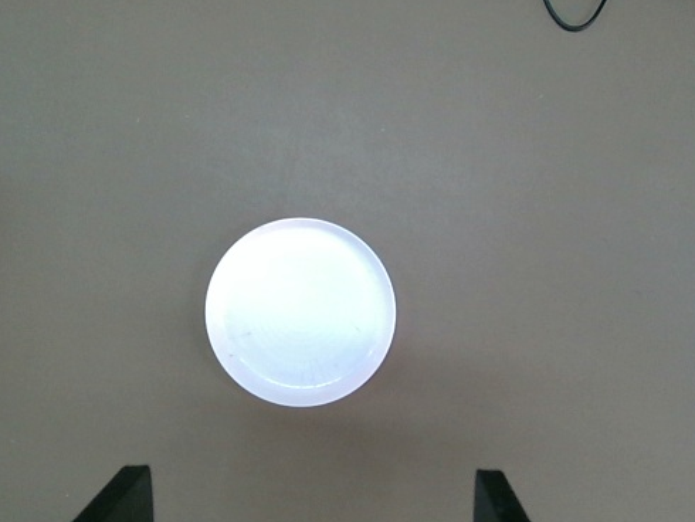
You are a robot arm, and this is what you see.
> Find the distance between the spot at column 396, row 169 and the camera.
About 55.0cm.
> Who's closer to the camera, the spot at column 121, row 490 or the spot at column 577, row 237?
The spot at column 121, row 490.
> Depth of the spot at column 631, row 151 from the viewer?
About 55.0cm.
> Looking at this photo, what's the depth of the spot at column 437, row 118?
About 54.9cm.
> distance from the spot at column 577, row 237 to the spot at column 437, row 118?
About 18.6cm.
> What's the depth of the spot at column 145, row 250 in this frame?
About 55.2cm.
> Can you tell how far the spot at column 56, row 312 is from the camera?
About 55.4cm.
